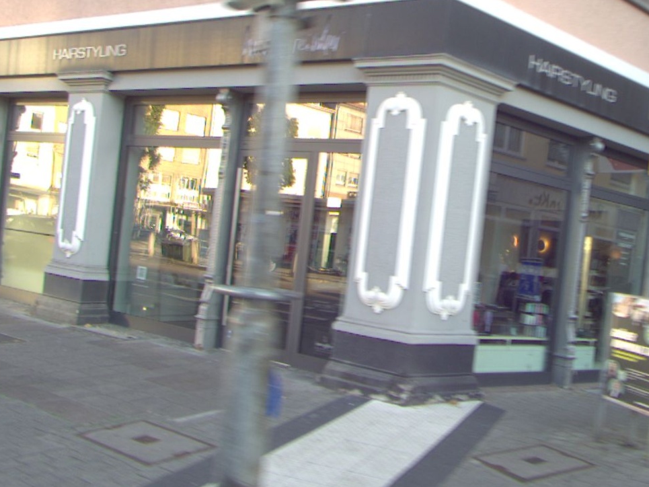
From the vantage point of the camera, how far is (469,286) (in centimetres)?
656

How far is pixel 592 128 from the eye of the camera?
7564 millimetres

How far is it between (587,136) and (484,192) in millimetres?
2054

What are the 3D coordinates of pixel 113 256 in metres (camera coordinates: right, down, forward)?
(-2.83, 0.18, 9.61)

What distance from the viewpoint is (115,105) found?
31.2ft

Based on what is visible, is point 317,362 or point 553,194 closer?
point 317,362

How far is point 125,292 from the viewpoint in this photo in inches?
385

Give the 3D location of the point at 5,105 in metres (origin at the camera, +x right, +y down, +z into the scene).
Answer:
(-4.89, -2.06, 11.27)

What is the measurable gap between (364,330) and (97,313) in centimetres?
442

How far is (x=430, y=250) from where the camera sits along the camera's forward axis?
6.33 m

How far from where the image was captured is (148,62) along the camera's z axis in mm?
8753

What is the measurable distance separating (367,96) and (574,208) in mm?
3047

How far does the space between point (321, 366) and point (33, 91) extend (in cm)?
617

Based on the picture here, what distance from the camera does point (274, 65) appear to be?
2.20 metres

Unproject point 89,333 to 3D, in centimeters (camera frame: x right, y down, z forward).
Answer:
(-283, 107, 858)

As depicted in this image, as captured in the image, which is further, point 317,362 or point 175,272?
point 175,272

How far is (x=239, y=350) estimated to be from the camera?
8.04 meters

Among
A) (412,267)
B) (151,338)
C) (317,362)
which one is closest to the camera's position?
(412,267)

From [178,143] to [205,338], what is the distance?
248 centimetres

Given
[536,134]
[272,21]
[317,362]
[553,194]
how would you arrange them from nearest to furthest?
[272,21], [317,362], [536,134], [553,194]

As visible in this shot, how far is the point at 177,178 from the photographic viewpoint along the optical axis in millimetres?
10631

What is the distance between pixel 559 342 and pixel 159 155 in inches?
224
